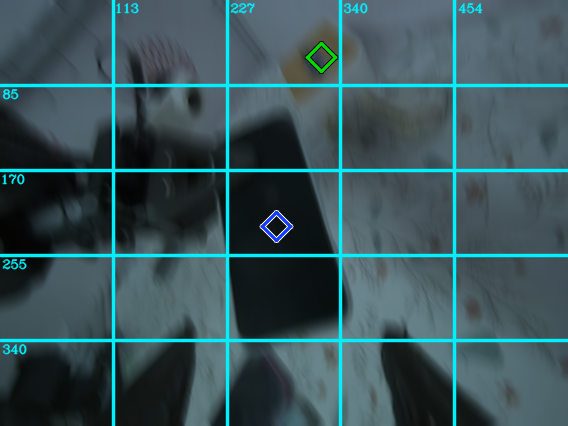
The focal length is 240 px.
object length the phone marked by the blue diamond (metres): 0.140
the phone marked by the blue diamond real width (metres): 0.066
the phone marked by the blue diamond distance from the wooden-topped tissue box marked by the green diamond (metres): 0.353
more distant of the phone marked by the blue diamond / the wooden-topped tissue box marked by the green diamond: wooden-topped tissue box
